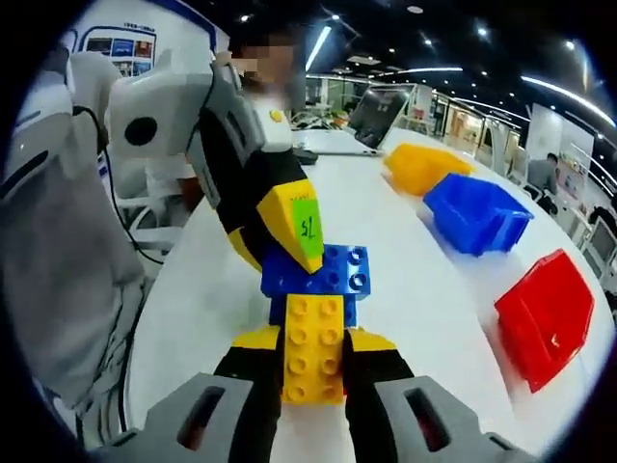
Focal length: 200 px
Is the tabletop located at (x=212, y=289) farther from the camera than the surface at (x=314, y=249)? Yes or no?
Yes
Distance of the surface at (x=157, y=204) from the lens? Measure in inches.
19.3 in.
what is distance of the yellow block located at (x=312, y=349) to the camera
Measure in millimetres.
91 mm.
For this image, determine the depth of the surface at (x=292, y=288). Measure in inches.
4.2 in.
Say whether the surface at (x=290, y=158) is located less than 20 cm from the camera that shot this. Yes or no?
Yes
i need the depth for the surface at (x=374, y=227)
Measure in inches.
Close to 10.5 in.
